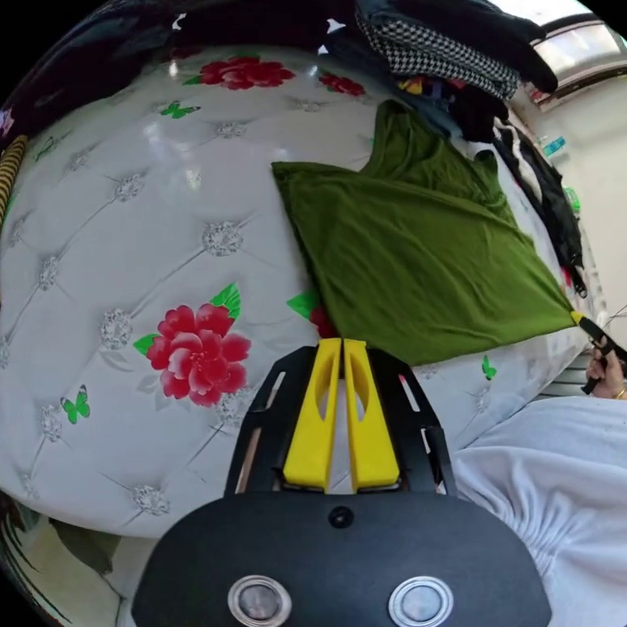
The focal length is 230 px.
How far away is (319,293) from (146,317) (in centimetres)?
14.9

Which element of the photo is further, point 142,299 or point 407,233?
point 407,233

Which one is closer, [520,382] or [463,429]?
[463,429]

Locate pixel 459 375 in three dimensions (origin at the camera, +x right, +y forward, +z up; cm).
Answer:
(17.5, 22.9, -7.2)

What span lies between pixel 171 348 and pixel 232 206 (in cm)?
13.3

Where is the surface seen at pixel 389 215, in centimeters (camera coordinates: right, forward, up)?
(8.2, 23.7, 11.3)

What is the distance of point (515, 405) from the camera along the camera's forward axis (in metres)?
0.257

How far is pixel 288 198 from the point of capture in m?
0.210

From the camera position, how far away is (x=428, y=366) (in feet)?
0.723

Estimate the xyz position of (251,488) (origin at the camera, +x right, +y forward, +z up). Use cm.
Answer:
(-2.0, 5.4, -5.0)

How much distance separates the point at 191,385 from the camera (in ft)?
0.525

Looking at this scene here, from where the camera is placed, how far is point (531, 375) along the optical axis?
290 mm

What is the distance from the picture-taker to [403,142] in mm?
270

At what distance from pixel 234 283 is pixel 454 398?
264 millimetres

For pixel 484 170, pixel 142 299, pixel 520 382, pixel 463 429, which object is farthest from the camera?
pixel 484 170

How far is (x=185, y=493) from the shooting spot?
0.134 meters

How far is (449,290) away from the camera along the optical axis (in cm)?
24.1

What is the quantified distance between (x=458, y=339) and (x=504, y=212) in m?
0.335

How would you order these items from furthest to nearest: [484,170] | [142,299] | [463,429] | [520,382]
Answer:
[484,170], [520,382], [463,429], [142,299]

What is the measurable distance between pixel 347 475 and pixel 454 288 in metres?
0.241

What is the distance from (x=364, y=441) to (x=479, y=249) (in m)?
0.344

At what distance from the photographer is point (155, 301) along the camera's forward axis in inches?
6.49
